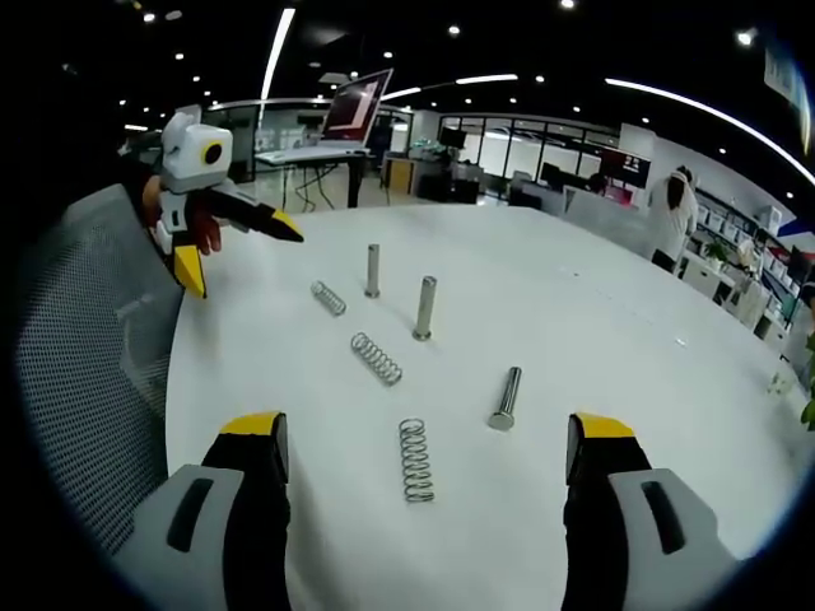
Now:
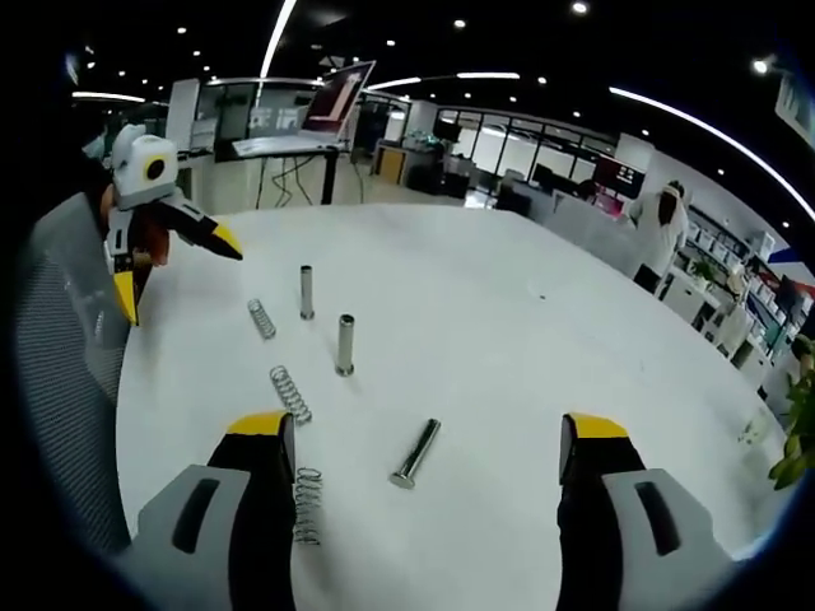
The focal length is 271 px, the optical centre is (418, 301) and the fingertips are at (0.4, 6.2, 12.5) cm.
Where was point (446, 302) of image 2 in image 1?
[494, 280]
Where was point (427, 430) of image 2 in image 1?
[511, 377]
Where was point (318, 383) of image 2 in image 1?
[401, 347]
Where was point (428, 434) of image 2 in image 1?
[513, 379]
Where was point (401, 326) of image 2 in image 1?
[461, 299]
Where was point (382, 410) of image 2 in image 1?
[465, 365]
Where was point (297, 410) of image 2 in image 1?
[387, 370]
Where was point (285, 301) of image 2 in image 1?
[347, 283]
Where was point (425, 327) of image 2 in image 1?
[483, 300]
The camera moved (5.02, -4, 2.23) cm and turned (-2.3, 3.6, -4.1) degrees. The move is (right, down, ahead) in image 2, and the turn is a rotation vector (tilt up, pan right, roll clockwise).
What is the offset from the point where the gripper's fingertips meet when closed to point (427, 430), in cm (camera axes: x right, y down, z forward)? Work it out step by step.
Same point in image 1: (511, 377)
Lens distortion: too large to triangulate
Depth ≈ 18.6 cm
Right of the camera ≈ 0.7 cm
Down from the camera ≈ 9.7 cm
Offset = (right, down, depth) − fingertips = (0.7, 9.7, 18.6) − (0.4, 6.2, 12.5) = (0.3, 3.5, 6.1) cm
Between the fingers? no
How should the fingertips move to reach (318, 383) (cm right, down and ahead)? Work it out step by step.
Same point in image 1: (401, 347)
Lens distortion: too large to triangulate
Depth ≈ 20.9 cm
Right of the camera ≈ -8.4 cm
Down from the camera ≈ 6.9 cm
Offset = (right, down, depth) − fingertips = (-8.4, 6.9, 20.9) − (0.4, 6.2, 12.5) = (-8.8, 0.7, 8.4) cm
Between the fingers? no
